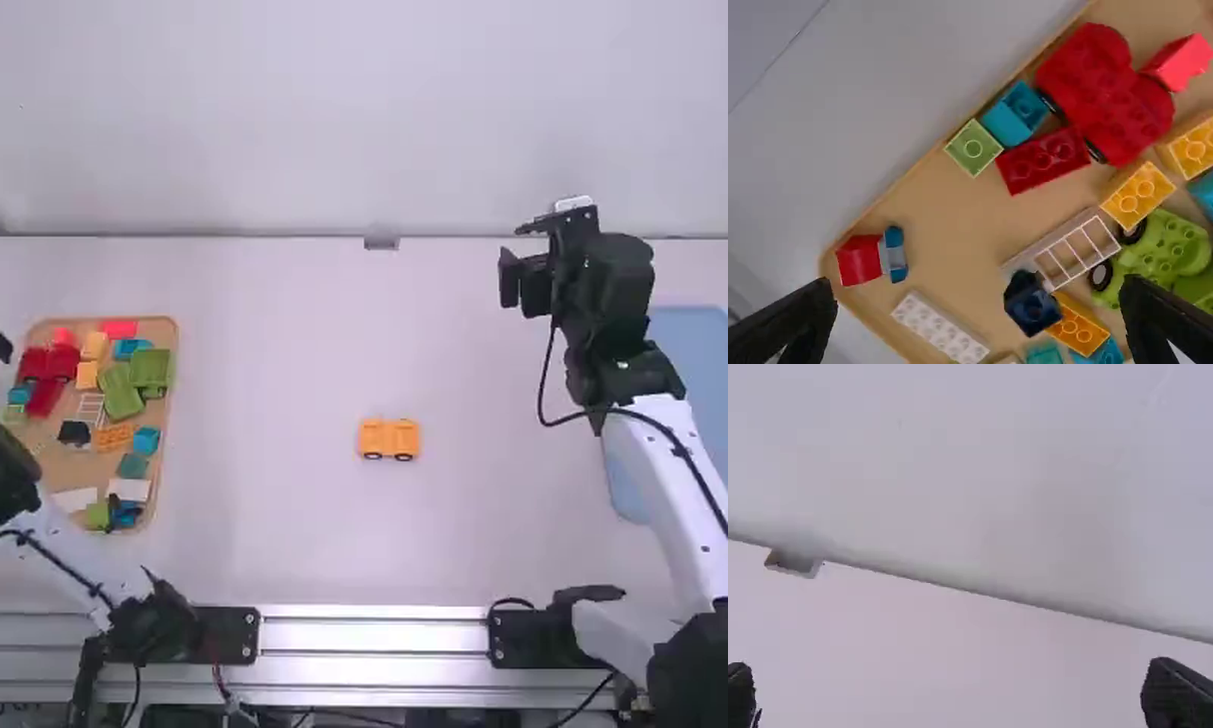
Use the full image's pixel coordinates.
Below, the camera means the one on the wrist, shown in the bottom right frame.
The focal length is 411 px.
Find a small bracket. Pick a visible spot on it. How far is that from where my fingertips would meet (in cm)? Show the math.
Where the fingertips would meet: at (951, 683), depth ≈ 9.5 cm
Small bracket: at (793, 563), depth ≈ 51.0 cm
Ahead = object depth − fingertip depth = 51.0 − 9.5 = 41.5 cm
Right of the fingertips ≈ -19.5 cm
Down from the fingertips ≈ 0.3 cm
Distance = √(ahead² + right² + down²) = √(41.5² + (-19.5)² + 0.3²) = 45.9 cm
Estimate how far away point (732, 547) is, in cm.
50.9
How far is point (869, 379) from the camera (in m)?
0.362
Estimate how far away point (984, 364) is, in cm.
33.6
